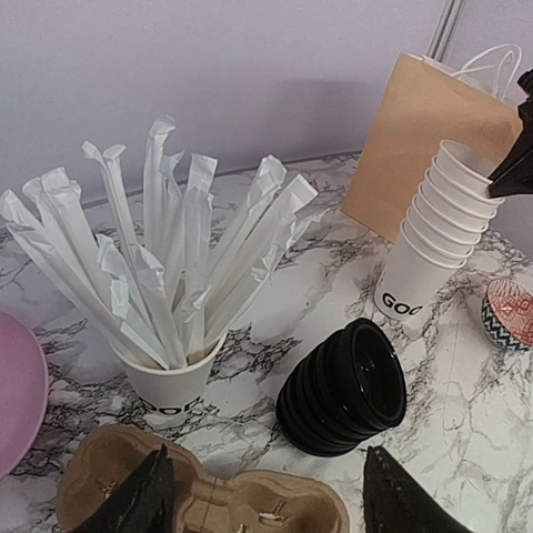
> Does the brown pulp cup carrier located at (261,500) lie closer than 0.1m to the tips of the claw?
no
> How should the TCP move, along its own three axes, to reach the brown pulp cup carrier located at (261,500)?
0.004m left / 0.183m down / 0.099m forward
